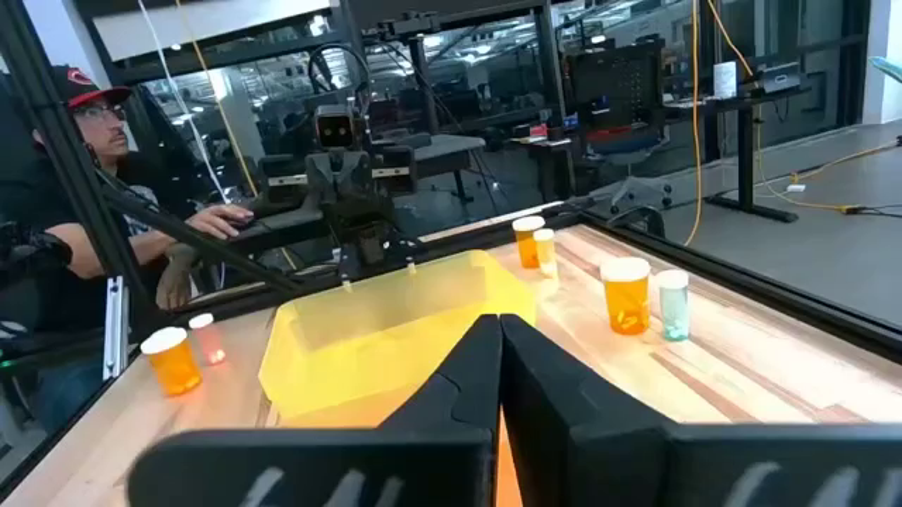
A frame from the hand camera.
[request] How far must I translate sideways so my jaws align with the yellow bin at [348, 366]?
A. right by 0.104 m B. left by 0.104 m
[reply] B
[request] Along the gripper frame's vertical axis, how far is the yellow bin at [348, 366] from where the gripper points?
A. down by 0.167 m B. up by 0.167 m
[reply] A
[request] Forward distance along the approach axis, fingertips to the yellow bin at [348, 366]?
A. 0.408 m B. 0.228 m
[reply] B
